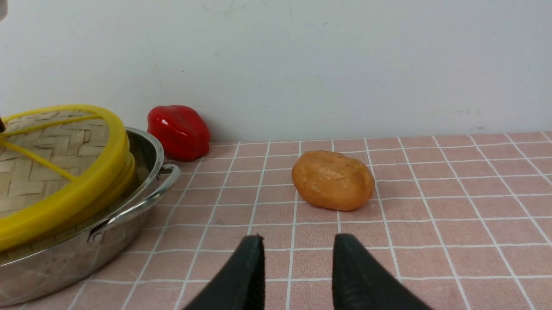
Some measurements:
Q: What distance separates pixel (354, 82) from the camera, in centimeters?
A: 52.0 cm
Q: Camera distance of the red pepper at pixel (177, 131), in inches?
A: 20.1 in
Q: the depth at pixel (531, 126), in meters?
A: 0.524 m
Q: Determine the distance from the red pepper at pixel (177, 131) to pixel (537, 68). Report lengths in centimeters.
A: 45.9 cm
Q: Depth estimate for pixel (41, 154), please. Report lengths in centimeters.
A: 33.9 cm
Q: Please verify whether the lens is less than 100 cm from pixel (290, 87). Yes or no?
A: Yes
